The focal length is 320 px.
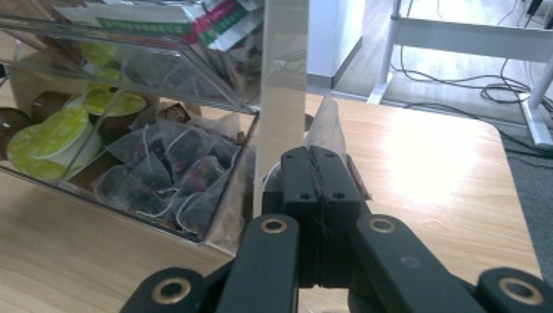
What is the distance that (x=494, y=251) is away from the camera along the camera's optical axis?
10.51 inches

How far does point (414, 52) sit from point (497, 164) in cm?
216.8

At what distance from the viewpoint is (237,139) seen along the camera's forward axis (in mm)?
280

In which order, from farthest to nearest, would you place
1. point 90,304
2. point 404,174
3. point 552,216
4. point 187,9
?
point 552,216 → point 404,174 → point 90,304 → point 187,9

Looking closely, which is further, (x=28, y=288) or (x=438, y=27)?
(x=438, y=27)

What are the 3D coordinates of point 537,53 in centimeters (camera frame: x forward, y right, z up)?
(145.0, 120.2, 47.4)

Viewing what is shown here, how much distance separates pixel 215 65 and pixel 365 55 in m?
2.300

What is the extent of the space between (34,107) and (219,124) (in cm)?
18.5

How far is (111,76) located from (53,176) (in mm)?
93

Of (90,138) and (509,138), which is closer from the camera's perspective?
(90,138)

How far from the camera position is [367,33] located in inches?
104.34

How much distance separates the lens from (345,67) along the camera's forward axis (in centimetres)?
208.8

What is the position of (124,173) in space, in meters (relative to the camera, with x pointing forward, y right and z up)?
(0.268, -0.126, -0.014)

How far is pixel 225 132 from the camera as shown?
0.919 ft

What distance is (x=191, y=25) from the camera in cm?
15.9

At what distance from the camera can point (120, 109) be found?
0.282 meters

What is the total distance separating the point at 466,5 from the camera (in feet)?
9.241

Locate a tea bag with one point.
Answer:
(330, 135)
